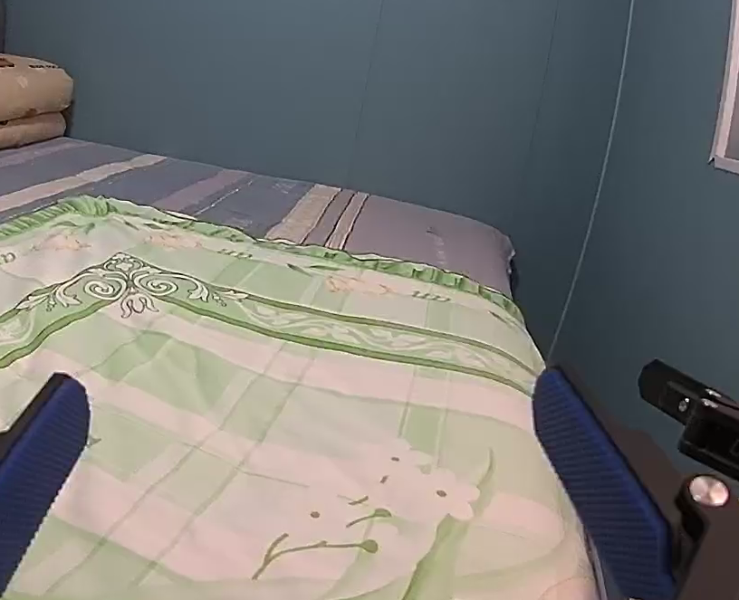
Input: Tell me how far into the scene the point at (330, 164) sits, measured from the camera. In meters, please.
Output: 1.918 meters
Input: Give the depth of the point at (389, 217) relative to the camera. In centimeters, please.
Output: 163.2 centimeters
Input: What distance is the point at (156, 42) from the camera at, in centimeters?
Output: 185.2 centimeters
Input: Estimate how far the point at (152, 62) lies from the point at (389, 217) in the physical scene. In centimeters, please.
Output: 113.2 centimeters
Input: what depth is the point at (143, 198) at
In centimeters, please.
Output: 137.0 centimeters
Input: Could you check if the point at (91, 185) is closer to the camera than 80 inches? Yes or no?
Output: yes
